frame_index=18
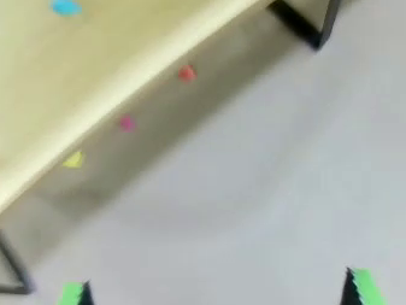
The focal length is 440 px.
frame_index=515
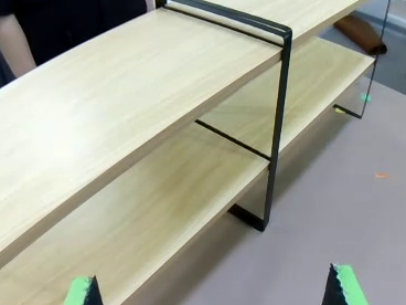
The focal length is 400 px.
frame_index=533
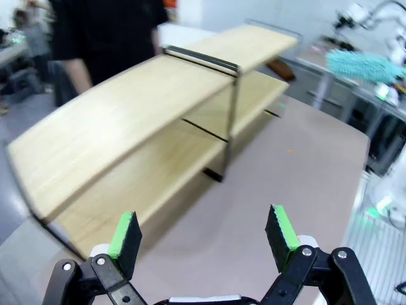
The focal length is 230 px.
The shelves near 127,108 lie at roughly 35.1 cm from the camera.
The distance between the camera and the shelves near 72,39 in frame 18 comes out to 29.3 cm.
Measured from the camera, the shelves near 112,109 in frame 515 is 35.5 cm away.
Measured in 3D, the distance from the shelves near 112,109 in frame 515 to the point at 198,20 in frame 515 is 19.8 cm.
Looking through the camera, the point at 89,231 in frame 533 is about 39.5 cm away.
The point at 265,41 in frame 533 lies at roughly 59.2 cm from the camera.
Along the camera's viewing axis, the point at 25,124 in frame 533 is 205.8 cm out.
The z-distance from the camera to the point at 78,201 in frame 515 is 29.0 cm.
